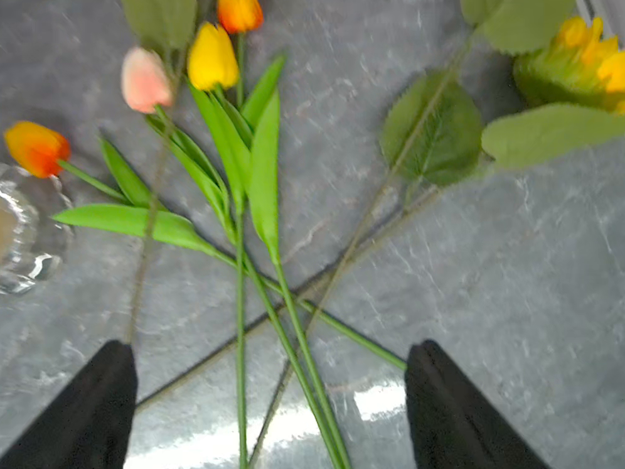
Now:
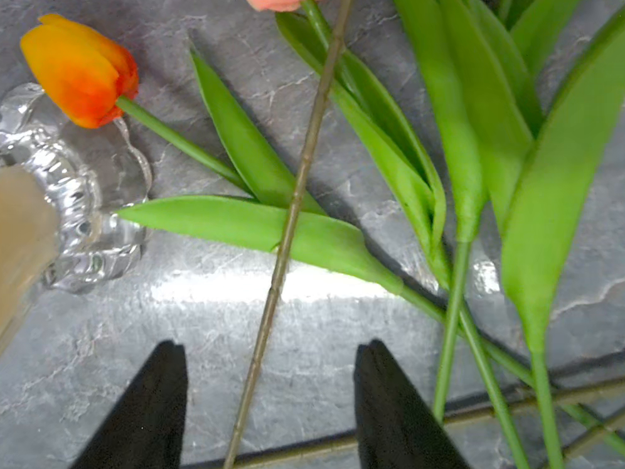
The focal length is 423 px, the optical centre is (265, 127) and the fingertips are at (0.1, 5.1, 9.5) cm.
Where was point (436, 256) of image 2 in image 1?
[228, 226]
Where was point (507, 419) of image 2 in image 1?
[279, 325]
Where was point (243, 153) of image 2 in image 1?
[127, 183]
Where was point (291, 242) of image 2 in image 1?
[152, 227]
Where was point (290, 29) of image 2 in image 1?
[151, 121]
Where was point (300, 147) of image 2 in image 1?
[159, 182]
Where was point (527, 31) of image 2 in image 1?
[248, 114]
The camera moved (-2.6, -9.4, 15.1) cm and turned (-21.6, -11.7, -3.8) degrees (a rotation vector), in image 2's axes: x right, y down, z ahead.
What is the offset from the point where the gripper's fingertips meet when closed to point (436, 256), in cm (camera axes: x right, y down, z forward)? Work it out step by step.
In image 1: (228, 226)
Lens distortion: small
Without the rotation = (228, 226) rotated by (21.6, 11.7, 3.8) degrees = (314, 64)
Parallax in y = 64 - 256 = -192 px
Pixels from centre = 64 - 127 = -63 px
Depth = (focal length × move down - pixels from centre × move ahead) / parallax = (423 × (-9.4) - (-63) × 15.1) / (-192) = (-3976.2 - (-951.3)) / (-192) = -3024.9 / (-192) = 15.8 cm
Right of the camera ≈ 6.4 cm
Down from the camera ≈ 4.5 cm
From the fingertips = (right, down, depth) - fingertips = (6.4, 4.5, 15.8) - (0.1, 5.1, 9.5) = (6.3, -0.6, 6.3) cm
Is that point where the fingertips would close? no
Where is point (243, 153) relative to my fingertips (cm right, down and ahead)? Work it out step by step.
In image 1: (127, 183)
Lens distortion: small
Without the rotation = (127, 183) rotated by (21.6, 11.7, 3.8) degrees = (218, 15)
Parallax in y = 15 - 153 = -138 px
Pixels from centre = 15 - 127 = -112 px
Depth = (focal length × move down - pixels from centre × move ahead) / parallax = (423 × (-9.4) - (-112) × 15.1) / (-138) = (-3976.2 - (-1691.2)) / (-138) = -2285 / (-138) = 16.6 cm
Right of the camera = (x - centre x) × depth / focal length = (243 - 265) × 16.6 / 423 = -0.9 cm
Down from the camera = (y - centre y) × depth / focal length = (153 - 127) × 16.6 / 423 = 1.0 cm
From the fingertips = (right, down, depth) - fingertips = (-0.9, 1.0, 16.6) - (0.1, 5.1, 9.5) = (-1.0, -4.1, 7.1) cm
Is that point where the fingertips would close? no
